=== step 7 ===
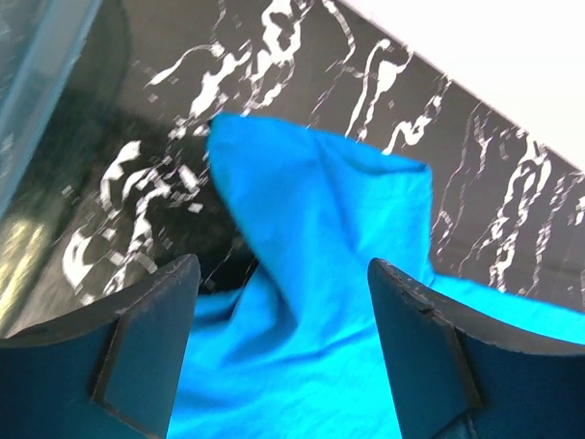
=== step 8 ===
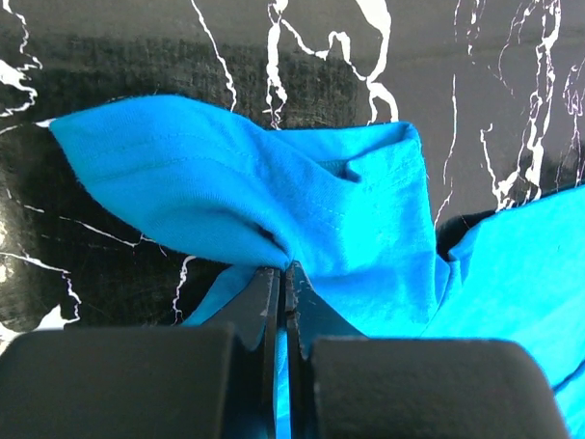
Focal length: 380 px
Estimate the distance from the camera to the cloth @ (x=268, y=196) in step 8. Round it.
around 5 inches
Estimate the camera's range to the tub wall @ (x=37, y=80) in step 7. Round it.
around 7 inches
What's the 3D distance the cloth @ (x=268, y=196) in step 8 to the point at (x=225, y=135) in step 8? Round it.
around 1 inch
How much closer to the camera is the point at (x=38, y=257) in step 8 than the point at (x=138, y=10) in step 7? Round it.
3 inches
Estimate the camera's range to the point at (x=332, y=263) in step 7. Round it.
around 9 inches
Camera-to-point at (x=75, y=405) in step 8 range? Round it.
around 1 inch
